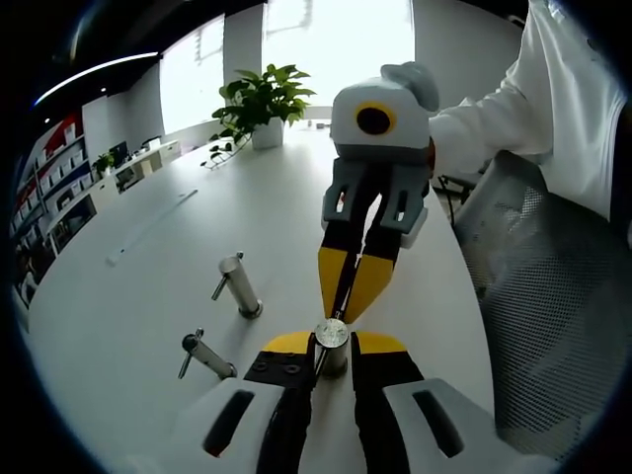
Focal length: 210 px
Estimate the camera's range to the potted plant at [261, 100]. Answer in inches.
24.1 inches from the camera.

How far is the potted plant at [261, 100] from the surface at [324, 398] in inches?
Roughly 33.2 inches in a straight line.

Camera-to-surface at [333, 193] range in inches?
6.4 inches from the camera.

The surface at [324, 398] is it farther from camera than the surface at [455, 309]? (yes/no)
no

